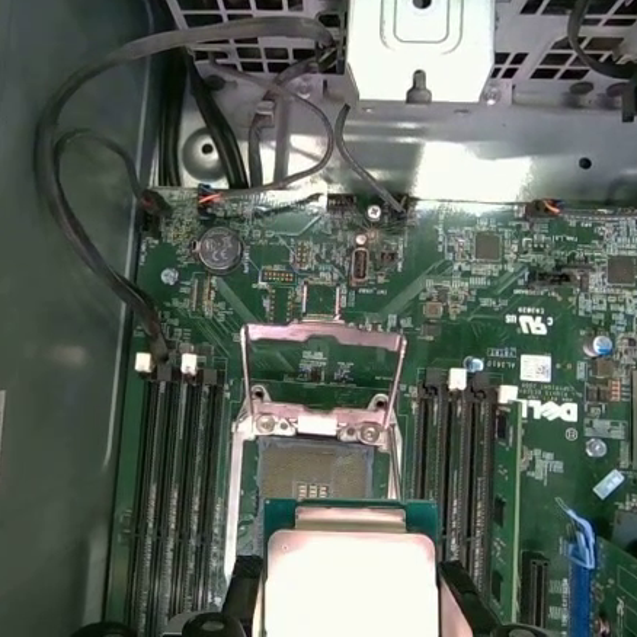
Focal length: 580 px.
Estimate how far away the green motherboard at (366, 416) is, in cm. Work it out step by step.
True size ≈ 22.6 cm
Endpoints: (122, 411), (632, 423)
Size in the image = √((632 − 122)² + (423 − 411)²) = 510 px
Distance from the camera = focal length × true size ÷ size in the image = 580 × 22.6 ÷ 510 = 25.7 cm
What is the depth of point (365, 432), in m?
0.25
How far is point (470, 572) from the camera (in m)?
0.24
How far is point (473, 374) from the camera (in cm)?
24.3
